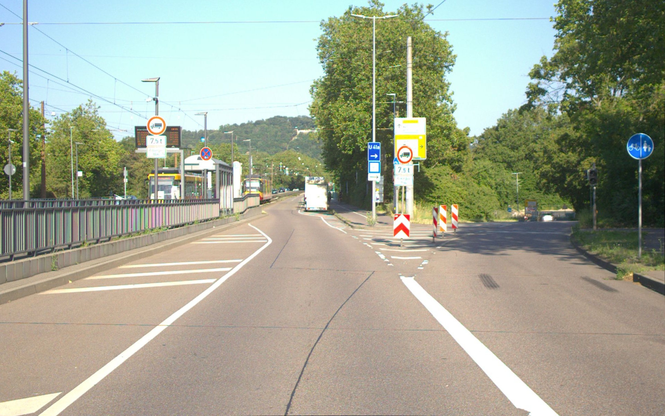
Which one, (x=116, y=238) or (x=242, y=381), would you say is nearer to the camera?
(x=242, y=381)

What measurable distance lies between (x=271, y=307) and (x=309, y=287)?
12.8 ft

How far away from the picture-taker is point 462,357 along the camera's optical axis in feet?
38.4

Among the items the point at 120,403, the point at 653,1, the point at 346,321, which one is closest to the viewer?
the point at 120,403

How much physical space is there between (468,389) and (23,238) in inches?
438

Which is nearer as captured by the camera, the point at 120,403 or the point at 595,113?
the point at 120,403

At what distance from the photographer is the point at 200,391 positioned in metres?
9.39

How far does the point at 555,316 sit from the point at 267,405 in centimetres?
823

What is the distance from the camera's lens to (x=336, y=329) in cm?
1397

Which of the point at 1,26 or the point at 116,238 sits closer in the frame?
the point at 116,238

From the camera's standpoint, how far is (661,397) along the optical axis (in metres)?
9.48

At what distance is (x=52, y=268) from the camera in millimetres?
20368

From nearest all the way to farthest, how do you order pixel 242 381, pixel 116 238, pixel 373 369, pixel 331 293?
pixel 242 381
pixel 373 369
pixel 331 293
pixel 116 238

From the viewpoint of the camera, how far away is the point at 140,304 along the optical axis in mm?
16781

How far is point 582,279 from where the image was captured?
23818 mm

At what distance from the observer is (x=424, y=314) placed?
1623cm

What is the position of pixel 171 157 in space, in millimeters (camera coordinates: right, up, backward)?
(-4868, 1409, -36448)

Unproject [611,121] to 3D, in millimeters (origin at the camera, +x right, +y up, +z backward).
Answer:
(15710, 4589, -66349)

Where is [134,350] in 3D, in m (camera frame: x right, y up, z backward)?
(-1.94, -1.44, -11.72)

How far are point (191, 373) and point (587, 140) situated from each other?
6204cm

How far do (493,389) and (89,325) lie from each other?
19.9 ft

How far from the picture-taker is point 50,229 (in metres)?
20.7

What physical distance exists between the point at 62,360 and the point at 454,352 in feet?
12.8
